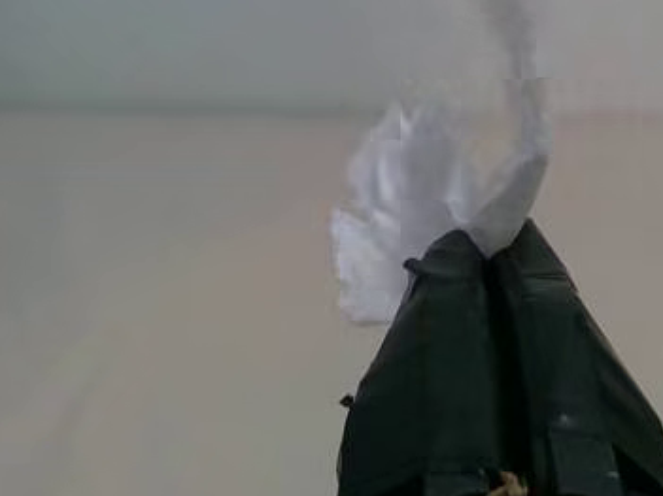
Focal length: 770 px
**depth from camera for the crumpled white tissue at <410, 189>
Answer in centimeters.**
11.6 centimeters

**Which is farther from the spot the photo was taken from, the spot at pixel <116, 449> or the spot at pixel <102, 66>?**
the spot at pixel <102, 66>

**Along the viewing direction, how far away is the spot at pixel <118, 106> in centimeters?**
92.6 centimeters

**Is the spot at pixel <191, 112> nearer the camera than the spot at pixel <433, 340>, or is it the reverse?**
the spot at pixel <433, 340>

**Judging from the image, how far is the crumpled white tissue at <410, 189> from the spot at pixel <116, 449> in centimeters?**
38.7 centimeters

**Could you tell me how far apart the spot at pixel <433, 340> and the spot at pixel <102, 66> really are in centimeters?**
90.2 centimeters

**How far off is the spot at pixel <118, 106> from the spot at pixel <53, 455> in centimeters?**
55.6 centimeters

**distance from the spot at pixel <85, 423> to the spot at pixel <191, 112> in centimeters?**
50.7 centimeters

